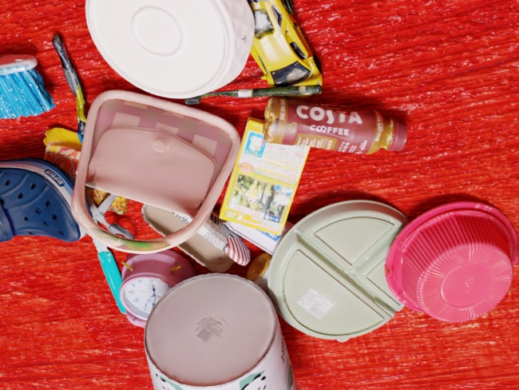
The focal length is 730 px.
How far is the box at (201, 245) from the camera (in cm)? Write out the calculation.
Opposite edges: (143, 205), (227, 269)
True span parallel to the image plane ~ 14.8 cm
Span in pixels = sqrt((227 - 143)**2 + (269 - 205)**2) = 106 px
Depth = focal length * true span / span in pixels = 730 * 14.8 / 106 = 101.9 cm
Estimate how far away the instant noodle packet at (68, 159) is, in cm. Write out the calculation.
Opposite edges: (45, 131), (127, 205)
True span parallel to the image plane ~ 15.1 cm
Span in pixels = sqrt((127 - 45)**2 + (205 - 131)**2) = 110 px
Depth = focal length * true span / span in pixels = 730 * 15.1 / 110 = 100.2 cm
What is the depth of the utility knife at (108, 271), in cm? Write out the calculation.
Opposite edges: (96, 239), (123, 313)
True span parallel to the image plane ~ 12.3 cm
Span in pixels = sqrt((123 - 96)**2 + (313 - 239)**2) = 79 px
Depth = focal length * true span / span in pixels = 730 * 12.3 / 79 = 113.7 cm
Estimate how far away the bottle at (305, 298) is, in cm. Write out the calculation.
Opposite edges: (256, 261), (355, 337)
True span parallel to the image plane ~ 18.6 cm
Span in pixels = sqrt((355 - 256)**2 + (337 - 261)**2) = 125 px
Depth = focal length * true span / span in pixels = 730 * 18.6 / 125 = 108.6 cm
